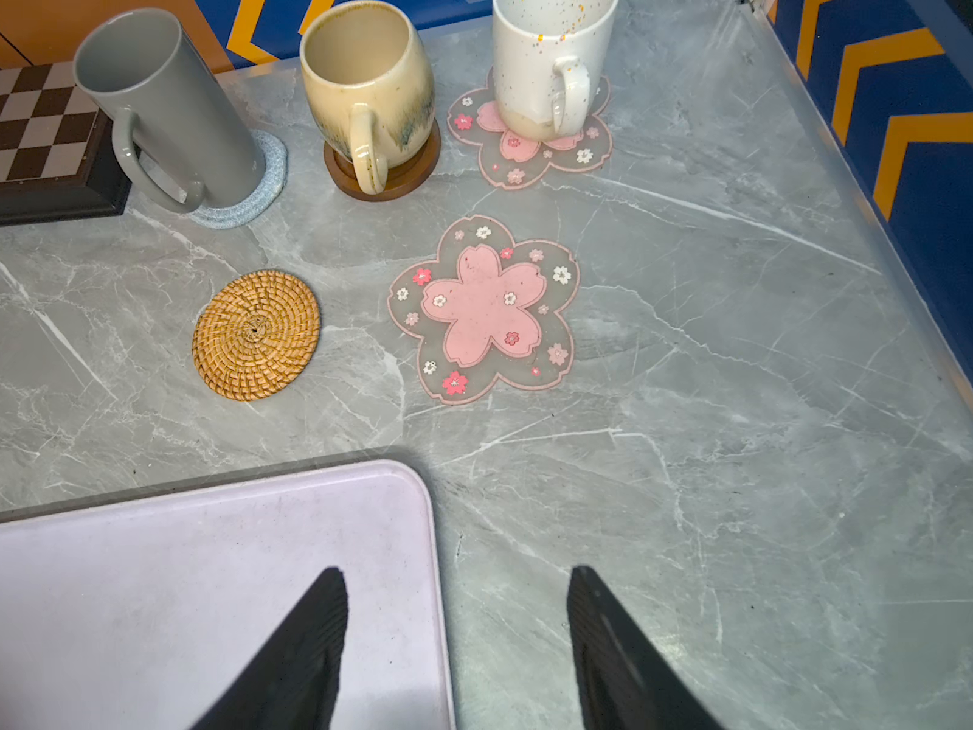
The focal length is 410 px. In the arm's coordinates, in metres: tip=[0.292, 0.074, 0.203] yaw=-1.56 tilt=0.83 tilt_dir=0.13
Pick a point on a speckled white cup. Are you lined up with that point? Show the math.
Speckled white cup: at (565, 74)
Going straight down, the gripper lands at: (493, 545)
Offset right in the image ~ 0.057 m
Offset up in the image ~ 0.280 m
Image right, in the arm's axes = (cos(yaw), sin(yaw)) = (cos(-1.56), sin(-1.56)) = (0.011, -1.000)
Image up, in the arm's axes = (-sin(yaw), cos(yaw)) = (1.000, 0.011)
Move = offset right * image right + offset up * image up = 0.057 * (0.011, -1.000) + 0.280 * (1.000, 0.011) = (0.281, -0.054) m
Goal = tip + move = (0.292, 0.074) + (0.281, -0.054) = (0.573, 0.020) m
Length of the move = sqrt(0.281**2 + (-0.054)**2) = 0.286 m
Lined up (within 0.02 m)? 0.286 >= 0.02, so no
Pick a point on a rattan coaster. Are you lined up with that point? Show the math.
Rattan coaster: at (257, 333)
Going straight down, the gripper lands at: (493, 545)
Offset right in the image ~ -0.190 m
Offset up in the image ~ 0.147 m
Image right, in the arm's axes = (cos(yaw), sin(yaw)) = (cos(-1.56), sin(-1.56)) = (0.011, -1.000)
Image up, in the arm's axes = (-sin(yaw), cos(yaw)) = (1.000, 0.011)
Move = offset right * image right + offset up * image up = -0.190 * (0.011, -1.000) + 0.147 * (1.000, 0.011) = (0.145, 0.192) m
Goal = tip + move = (0.292, 0.074) + (0.145, 0.192) = (0.437, 0.266) m
Length of the move = sqrt(0.145**2 + 0.192**2) = 0.241 m
Lined up (within 0.02 m)? 0.241 >= 0.02, so no
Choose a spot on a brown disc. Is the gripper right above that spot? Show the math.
Brown disc: at (407, 176)
Going straight down, the gripper lands at: (493, 545)
Offset right in the image ~ -0.071 m
Offset up in the image ~ 0.282 m
Image right, in the arm's axes = (cos(yaw), sin(yaw)) = (cos(-1.56), sin(-1.56)) = (0.011, -1.000)
Image up, in the arm's axes = (-sin(yaw), cos(yaw)) = (1.000, 0.011)
Move = offset right * image right + offset up * image up = -0.071 * (0.011, -1.000) + 0.282 * (1.000, 0.011) = (0.281, 0.074) m
Goal = tip + move = (0.292, 0.074) + (0.281, 0.074) = (0.573, 0.148) m
Length of the move = sqrt(0.281**2 + 0.074**2) = 0.291 m
Lined up (within 0.02 m)? 0.291 >= 0.02, so no
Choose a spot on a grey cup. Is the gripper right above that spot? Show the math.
Grey cup: at (168, 112)
Going straight down, the gripper lands at: (493, 545)
Offset right in the image ~ -0.224 m
Offset up in the image ~ 0.267 m
Image right, in the arm's axes = (cos(yaw), sin(yaw)) = (cos(-1.56), sin(-1.56)) = (0.011, -1.000)
Image up, in the arm's axes = (-sin(yaw), cos(yaw)) = (1.000, 0.011)
Move = offset right * image right + offset up * image up = -0.224 * (0.011, -1.000) + 0.267 * (1.000, 0.011) = (0.265, 0.227) m
Goal = tip + move = (0.292, 0.074) + (0.265, 0.227) = (0.557, 0.301) m
Length of the move = sqrt(0.265**2 + 0.227**2) = 0.349 m
Lined up (within 0.02 m)? 0.349 >= 0.02, so no
